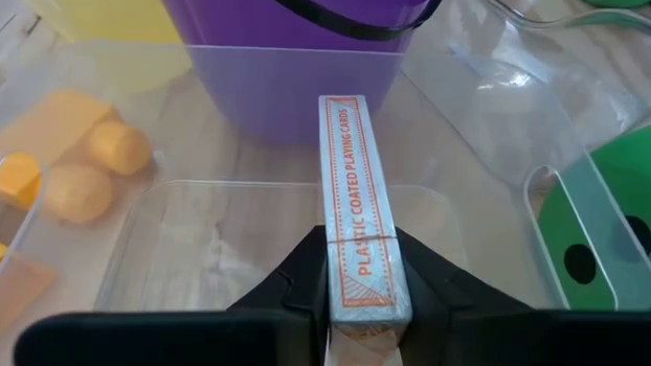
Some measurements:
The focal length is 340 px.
**Question:** Need the closer of the card box at pixel <356, 192> and the spot at pixel <585, 166> to the camera.
**Answer:** the card box at pixel <356, 192>

**Question:** For this photo, is the spot at pixel <599, 79> or the spot at pixel <500, 205> closer to the camera?
**Answer:** the spot at pixel <500, 205>

**Question:** What is the distance between the camera and the spot at pixel <174, 181>, in cm?
**Answer:** ~19.4 cm

